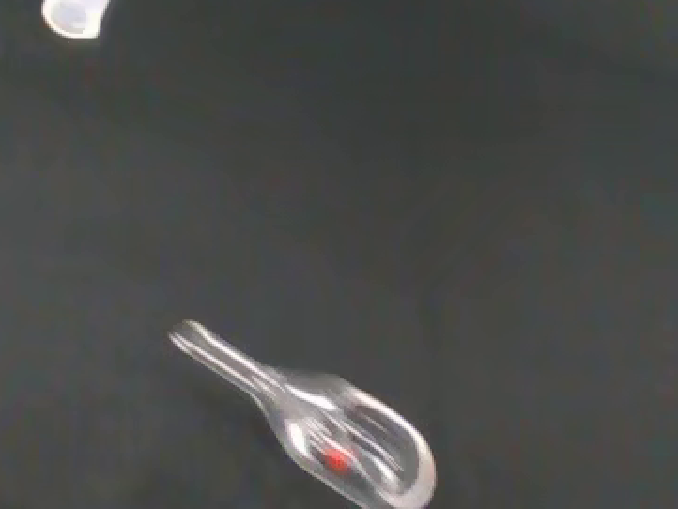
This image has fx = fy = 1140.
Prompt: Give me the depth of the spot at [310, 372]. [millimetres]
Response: 449

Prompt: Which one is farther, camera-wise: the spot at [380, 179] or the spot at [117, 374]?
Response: spot at [380, 179]

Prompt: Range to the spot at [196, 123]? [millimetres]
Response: 495

